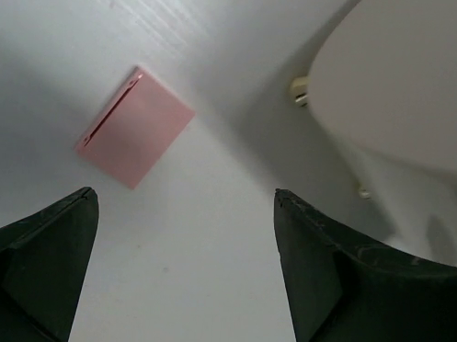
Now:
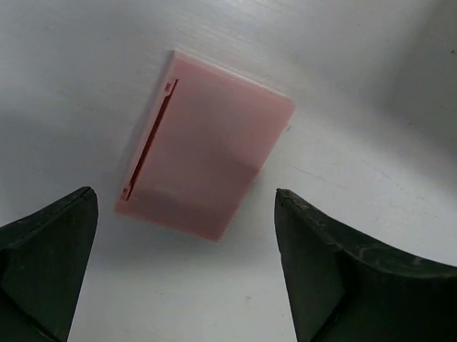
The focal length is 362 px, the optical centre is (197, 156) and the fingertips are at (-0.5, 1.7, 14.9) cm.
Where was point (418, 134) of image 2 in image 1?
[255, 153]
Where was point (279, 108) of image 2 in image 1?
[185, 114]
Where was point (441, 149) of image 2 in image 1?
[266, 166]
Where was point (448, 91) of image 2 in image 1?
[271, 131]
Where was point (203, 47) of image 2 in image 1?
[154, 68]
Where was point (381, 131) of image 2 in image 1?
[236, 144]
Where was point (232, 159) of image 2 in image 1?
[153, 138]
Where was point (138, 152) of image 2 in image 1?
[100, 118]
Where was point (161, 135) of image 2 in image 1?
[117, 111]
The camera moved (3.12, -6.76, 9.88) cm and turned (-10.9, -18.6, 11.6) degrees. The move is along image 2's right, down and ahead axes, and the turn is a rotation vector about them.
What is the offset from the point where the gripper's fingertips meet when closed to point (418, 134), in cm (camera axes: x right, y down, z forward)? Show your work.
Same point in image 1: (255, 153)
Lens distortion: small
With the camera's turn undone = (255, 153) rotated by (10.9, 18.6, -11.6) degrees = (380, 52)
Disparity in y = 52 - 134 = -82 px
Pixels from centre = 52 - 156 = -104 px
Depth = (focal length · move down - pixels from centre · move ahead) / disparity = (362 · (-6.76) - (-104) · 9.88) / (-82) = (-2447.12 - (-1027.52)) / (-82) = -1419.6 / (-82) = 17.3 cm
Right of the camera = (x - centre x) · depth / focal length = (418 - 197) · 17.3 / 362 = 10.6 cm
Down from the camera = (y - centre y) · depth / focal length = (134 - 156) · 17.3 / 362 = -1.1 cm
Offset = (right, down, depth) - fingertips = (10.6, -1.1, 17.3) - (-0.5, 1.7, 14.9) = (11.1, -2.8, 2.4) cm
Between the fingers? no
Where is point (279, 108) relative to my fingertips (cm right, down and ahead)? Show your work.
Same point in image 1: (185, 114)
Lens distortion: small
With the camera's turn undone = (185, 114) rotated by (10.9, 18.6, -11.6) degrees = (291, 29)
Disparity in y = 29 - 108 = -79 px
Pixels from centre = 29 - 156 = -127 px
Depth = (focal length · move down - pixels from centre · move ahead) / disparity = (362 · (-6.76) - (-127) · 9.88) / (-79) = (-2447.12 - (-1254.76)) / (-79) = -1192.36 / (-79) = 15.1 cm
Right of the camera = (x - centre x) · depth / focal length = (279 - 197) · 15.1 / 362 = 3.4 cm
Down from the camera = (y - centre y) · depth / focal length = (108 - 156) · 15.1 / 362 = -2.0 cm
Offset = (right, down, depth) - fingertips = (3.4, -2.0, 15.1) - (-0.5, 1.7, 14.9) = (3.9, -3.7, 0.2) cm
Between the fingers? no
